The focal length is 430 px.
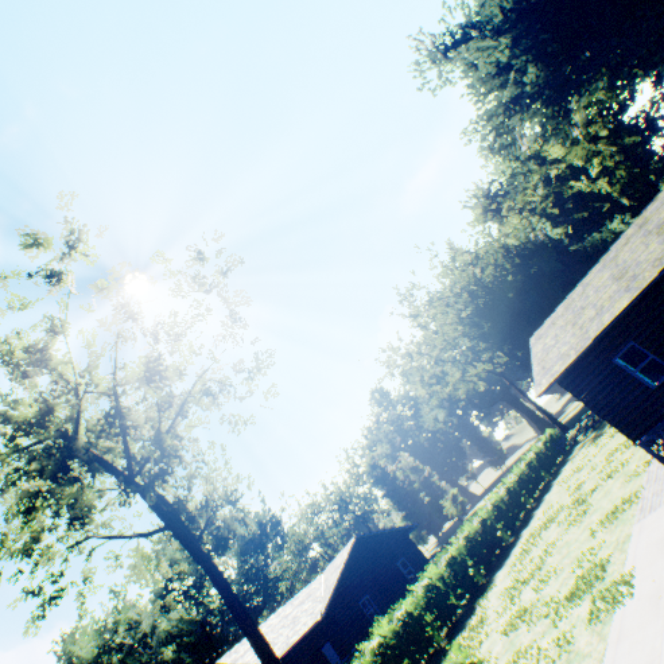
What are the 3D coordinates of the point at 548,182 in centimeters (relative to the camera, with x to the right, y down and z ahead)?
(2505, -1789, 5194)

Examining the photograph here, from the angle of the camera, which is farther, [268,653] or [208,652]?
[208,652]

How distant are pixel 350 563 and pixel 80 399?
77.3 ft

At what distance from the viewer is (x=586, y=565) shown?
15829mm

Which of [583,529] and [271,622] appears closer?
[583,529]

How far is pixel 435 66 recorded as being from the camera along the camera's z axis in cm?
3957

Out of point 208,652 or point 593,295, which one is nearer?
point 593,295

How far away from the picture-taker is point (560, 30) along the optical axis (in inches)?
1322

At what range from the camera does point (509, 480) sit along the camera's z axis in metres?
36.1

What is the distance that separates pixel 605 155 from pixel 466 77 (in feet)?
47.5

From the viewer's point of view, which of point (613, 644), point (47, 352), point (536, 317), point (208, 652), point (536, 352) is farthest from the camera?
point (208, 652)

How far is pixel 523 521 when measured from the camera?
107ft

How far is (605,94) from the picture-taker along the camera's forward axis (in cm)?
4166

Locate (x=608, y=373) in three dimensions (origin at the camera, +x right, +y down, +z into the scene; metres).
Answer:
(10.64, 1.48, 18.23)

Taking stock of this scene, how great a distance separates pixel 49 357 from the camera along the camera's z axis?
1557 centimetres

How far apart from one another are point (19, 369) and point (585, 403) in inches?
902

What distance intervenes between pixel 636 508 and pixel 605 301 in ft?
24.7

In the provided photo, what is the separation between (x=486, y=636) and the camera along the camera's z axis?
1818cm

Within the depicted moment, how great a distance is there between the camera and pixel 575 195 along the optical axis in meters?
50.2

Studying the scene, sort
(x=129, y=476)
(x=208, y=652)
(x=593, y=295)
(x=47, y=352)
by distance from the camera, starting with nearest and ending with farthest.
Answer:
(x=47, y=352)
(x=129, y=476)
(x=593, y=295)
(x=208, y=652)

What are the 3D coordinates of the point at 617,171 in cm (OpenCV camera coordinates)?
(2591, -1503, 4121)

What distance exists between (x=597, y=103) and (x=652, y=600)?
45539 millimetres

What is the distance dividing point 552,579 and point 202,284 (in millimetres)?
18676
